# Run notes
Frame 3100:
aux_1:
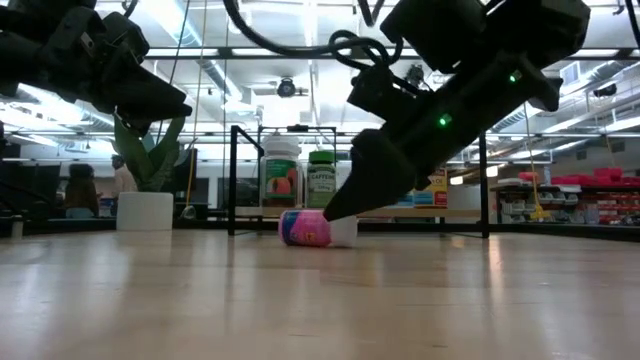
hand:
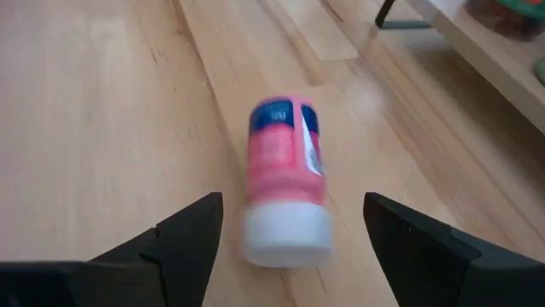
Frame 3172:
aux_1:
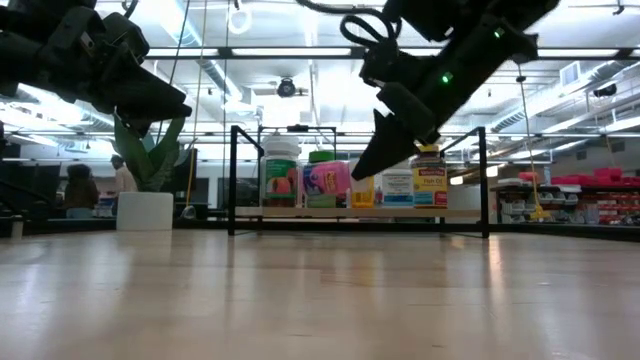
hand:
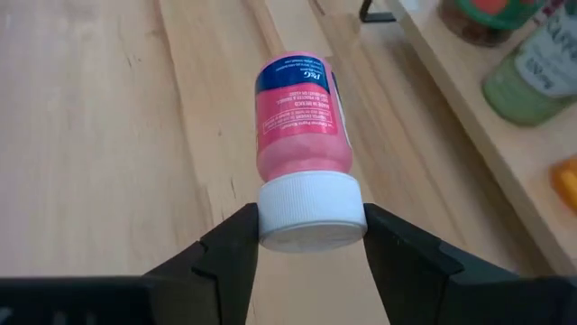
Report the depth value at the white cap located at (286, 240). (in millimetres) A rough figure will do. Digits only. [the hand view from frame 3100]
102

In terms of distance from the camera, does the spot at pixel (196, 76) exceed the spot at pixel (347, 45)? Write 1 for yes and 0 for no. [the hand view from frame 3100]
0

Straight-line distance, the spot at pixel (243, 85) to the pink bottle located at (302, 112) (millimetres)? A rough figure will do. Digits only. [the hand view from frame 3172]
135

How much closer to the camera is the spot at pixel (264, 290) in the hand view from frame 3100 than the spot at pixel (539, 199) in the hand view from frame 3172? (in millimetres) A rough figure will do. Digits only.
46

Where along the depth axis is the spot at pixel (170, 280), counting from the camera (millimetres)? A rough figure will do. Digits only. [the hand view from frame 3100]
63

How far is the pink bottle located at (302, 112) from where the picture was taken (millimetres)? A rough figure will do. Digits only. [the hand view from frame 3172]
104

